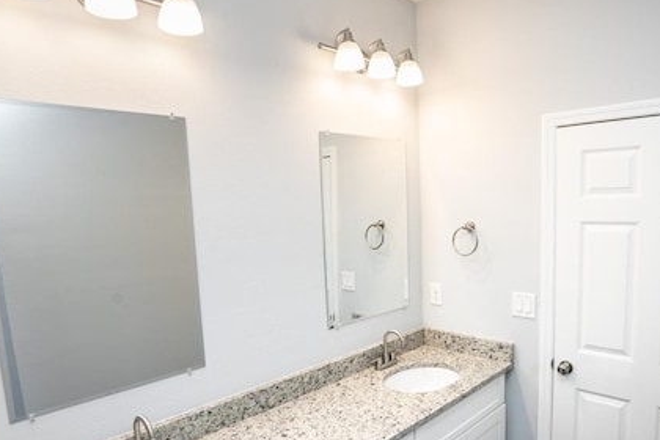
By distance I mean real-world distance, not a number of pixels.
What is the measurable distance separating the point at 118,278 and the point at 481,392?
5.27 ft

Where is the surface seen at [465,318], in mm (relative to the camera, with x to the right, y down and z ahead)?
(747, 536, 2423)

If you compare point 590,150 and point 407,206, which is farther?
point 407,206

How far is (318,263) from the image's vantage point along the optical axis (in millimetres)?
2111

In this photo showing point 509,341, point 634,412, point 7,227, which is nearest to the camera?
point 7,227

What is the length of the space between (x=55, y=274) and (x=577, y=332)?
2045mm

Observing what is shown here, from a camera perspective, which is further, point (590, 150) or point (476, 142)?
point (476, 142)

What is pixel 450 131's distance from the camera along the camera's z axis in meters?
2.46

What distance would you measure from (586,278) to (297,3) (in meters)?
1.73

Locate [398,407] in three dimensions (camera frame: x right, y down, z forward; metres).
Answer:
(0.28, 0.77, 1.82)

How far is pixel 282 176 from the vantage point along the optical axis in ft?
6.52

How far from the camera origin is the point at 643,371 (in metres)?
1.79

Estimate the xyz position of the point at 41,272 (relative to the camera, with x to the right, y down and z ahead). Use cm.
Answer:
(-81, 16, 142)

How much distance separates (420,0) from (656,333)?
202 centimetres

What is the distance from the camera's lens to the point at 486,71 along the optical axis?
230 centimetres

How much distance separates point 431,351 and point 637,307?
107 cm

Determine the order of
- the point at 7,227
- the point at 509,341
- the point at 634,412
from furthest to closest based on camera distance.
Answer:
the point at 509,341
the point at 634,412
the point at 7,227

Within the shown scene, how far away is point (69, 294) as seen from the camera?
1.46m

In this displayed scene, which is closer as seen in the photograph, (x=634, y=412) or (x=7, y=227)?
(x=7, y=227)

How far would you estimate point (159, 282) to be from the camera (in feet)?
5.38

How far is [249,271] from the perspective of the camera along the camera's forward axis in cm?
187

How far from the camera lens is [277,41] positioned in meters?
1.99

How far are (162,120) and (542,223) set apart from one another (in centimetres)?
165
